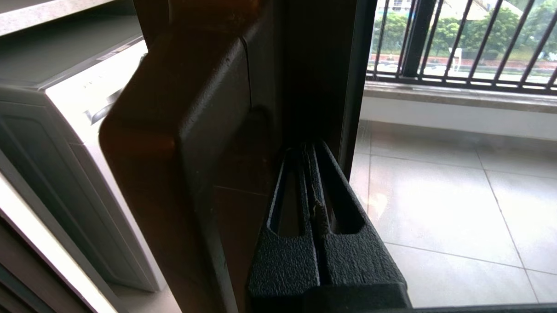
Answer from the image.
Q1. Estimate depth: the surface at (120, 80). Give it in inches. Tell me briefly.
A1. It's about 25.7 in away.

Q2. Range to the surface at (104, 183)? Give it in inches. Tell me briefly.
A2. I'd say 26.3 in.

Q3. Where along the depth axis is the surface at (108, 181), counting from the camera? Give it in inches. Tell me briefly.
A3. The surface at (108, 181) sits about 26.5 in away.

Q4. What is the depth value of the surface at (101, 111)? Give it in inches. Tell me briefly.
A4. Somewhere near 24.5 in.

